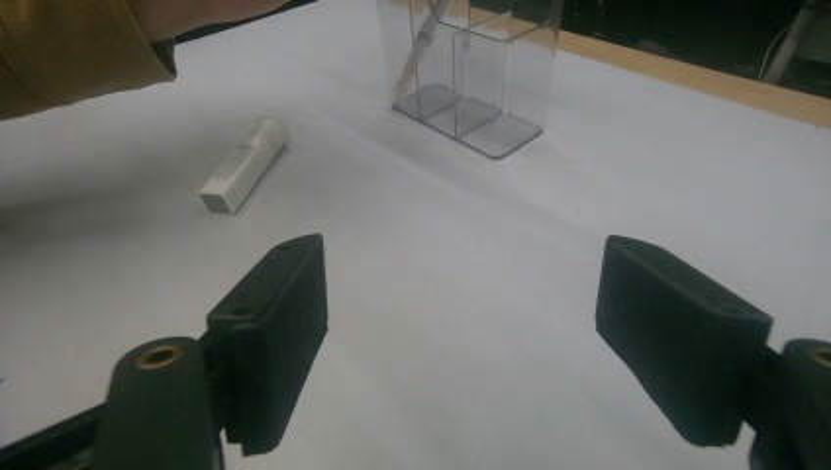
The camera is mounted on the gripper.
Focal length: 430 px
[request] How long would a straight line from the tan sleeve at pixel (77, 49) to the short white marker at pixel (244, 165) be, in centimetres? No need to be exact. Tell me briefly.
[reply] Around 11 centimeters, point to point.
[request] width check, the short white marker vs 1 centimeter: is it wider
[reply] Yes
